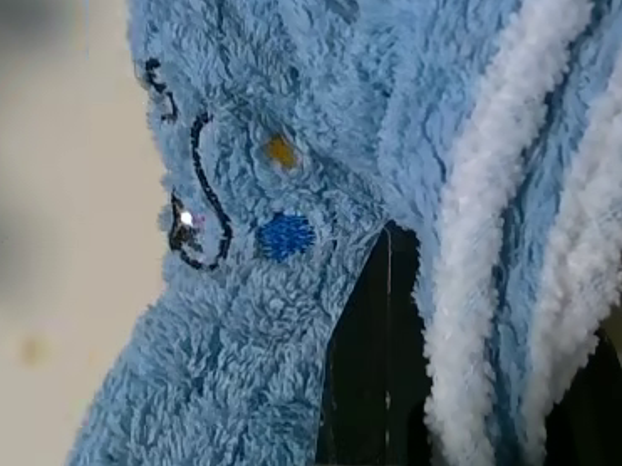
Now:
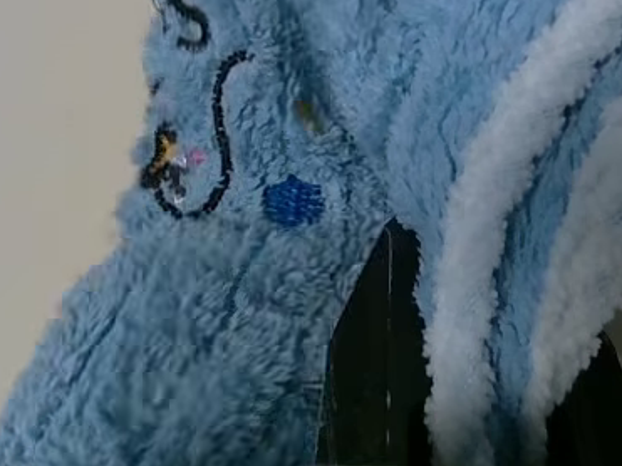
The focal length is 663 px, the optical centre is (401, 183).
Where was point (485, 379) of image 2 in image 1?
moved
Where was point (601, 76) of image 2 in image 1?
moved
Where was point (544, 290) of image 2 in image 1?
moved
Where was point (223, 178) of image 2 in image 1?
moved
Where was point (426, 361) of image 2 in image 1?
moved
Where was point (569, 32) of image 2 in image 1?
moved
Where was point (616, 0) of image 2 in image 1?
moved
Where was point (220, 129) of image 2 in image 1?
moved
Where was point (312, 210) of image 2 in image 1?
moved
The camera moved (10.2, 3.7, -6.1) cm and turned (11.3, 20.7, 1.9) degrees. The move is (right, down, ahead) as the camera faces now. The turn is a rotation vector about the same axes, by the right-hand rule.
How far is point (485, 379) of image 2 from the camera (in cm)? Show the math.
Match in image 1: it moved, so can't triangulate
Depth by eye ≈ 8.7 cm
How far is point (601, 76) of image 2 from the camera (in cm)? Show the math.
Match in image 1: it moved, so can't triangulate
Depth by eye ≈ 8.6 cm
